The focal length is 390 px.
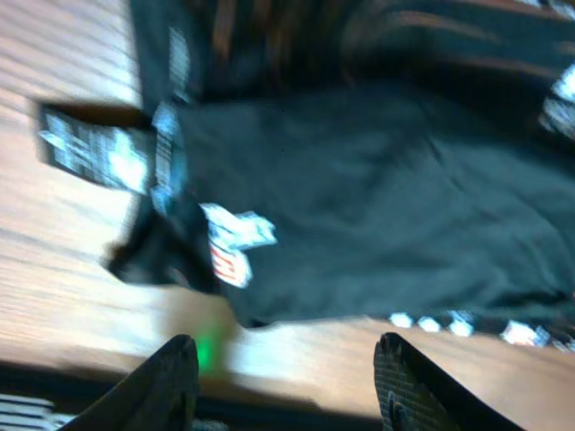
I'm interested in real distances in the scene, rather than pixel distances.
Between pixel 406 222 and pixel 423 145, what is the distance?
0.038m

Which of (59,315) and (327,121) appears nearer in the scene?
(327,121)

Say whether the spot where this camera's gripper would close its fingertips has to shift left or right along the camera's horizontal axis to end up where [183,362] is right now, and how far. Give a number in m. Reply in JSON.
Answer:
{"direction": "left", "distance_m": 0.022}

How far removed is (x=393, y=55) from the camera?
143 mm

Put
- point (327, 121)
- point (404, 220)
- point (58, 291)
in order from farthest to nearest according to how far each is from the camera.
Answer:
point (58, 291)
point (404, 220)
point (327, 121)

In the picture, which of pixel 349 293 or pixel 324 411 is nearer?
pixel 349 293

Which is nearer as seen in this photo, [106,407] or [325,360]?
[106,407]

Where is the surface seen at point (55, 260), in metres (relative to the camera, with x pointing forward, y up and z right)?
(0.207, -0.024, -0.124)

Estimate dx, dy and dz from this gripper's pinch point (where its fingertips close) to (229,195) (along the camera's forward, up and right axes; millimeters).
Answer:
(57, 42, -22)

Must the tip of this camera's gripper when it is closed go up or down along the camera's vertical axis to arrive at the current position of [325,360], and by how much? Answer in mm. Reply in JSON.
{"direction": "down", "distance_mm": 71}

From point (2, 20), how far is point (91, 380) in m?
0.249

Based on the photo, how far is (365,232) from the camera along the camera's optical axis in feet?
0.552

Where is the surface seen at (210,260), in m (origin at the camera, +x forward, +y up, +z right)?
(0.192, -0.022, -0.038)

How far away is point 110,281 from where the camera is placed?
21.9 cm

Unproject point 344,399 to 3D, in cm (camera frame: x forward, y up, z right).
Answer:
(32.0, -15.2, 4.7)

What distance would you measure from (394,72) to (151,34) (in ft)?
0.294

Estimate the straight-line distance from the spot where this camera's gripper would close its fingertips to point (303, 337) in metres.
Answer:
0.172

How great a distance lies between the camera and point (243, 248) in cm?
17.4

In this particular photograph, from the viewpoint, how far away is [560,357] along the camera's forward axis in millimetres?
289

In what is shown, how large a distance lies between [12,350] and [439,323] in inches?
11.07

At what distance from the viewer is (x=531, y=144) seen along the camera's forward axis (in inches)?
5.71

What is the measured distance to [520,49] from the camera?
143mm

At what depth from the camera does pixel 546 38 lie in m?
0.141

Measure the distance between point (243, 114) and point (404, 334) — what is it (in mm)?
200

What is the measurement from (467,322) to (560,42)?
0.166m

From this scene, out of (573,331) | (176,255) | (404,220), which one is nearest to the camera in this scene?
(404,220)

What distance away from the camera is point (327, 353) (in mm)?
275
